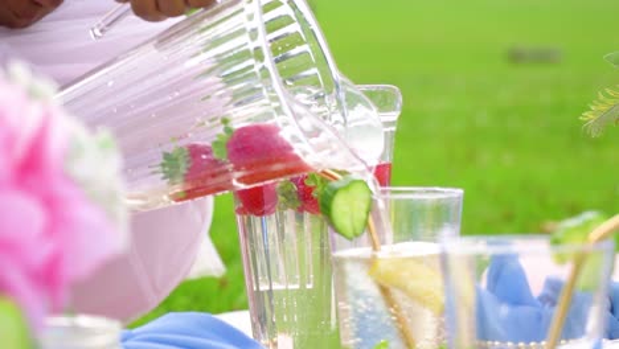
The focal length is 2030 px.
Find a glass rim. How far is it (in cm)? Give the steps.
Position in the image: (520, 247)
Edges: (441, 243), (614, 245)
Apparent size = sqrt((614 - 441)^2 + (245 - 243)^2) = 173 px
Actual size ≈ 8.6 cm
Distance from the camera = focal length * actual size / apparent size = 2030 * 8.6 / 173 = 100.9 cm
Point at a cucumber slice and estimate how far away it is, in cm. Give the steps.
Position in the image: (347, 205)
Edges: (343, 177), (352, 238)
Apparent size = sqrt((352 - 343)^2 + (238 - 177)^2) = 62 px
Actual size ≈ 3.7 cm
Distance from the camera = focal length * actual size / apparent size = 2030 * 3.7 / 62 = 121.1 cm
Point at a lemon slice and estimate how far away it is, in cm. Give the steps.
Position in the image: (412, 280)
Edges: (373, 261), (443, 298)
Apparent size = sqrt((443 - 373)^2 + (298 - 261)^2) = 79 px
Actual size ≈ 4.8 cm
Distance from the camera = focal length * actual size / apparent size = 2030 * 4.8 / 79 = 123.3 cm
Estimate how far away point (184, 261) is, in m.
1.659
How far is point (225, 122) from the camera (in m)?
1.212
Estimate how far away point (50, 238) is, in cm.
81.5
